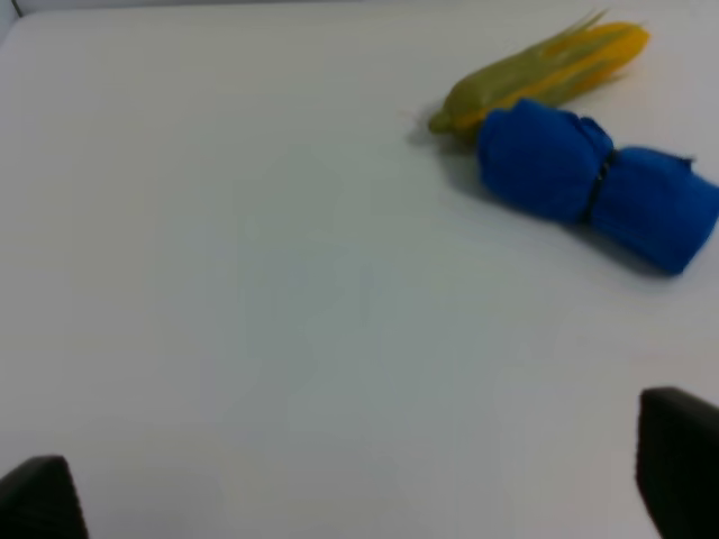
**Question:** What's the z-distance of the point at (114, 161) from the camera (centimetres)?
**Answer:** approx. 51.3 centimetres

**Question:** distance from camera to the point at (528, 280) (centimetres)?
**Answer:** approx. 44.7 centimetres

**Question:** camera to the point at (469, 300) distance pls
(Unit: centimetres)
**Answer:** approx. 43.7 centimetres

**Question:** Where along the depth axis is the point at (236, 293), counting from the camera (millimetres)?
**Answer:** approx. 438 millimetres

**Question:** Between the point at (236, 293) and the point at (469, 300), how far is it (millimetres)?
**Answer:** approx. 149 millimetres

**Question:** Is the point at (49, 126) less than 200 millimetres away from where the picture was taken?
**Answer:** no

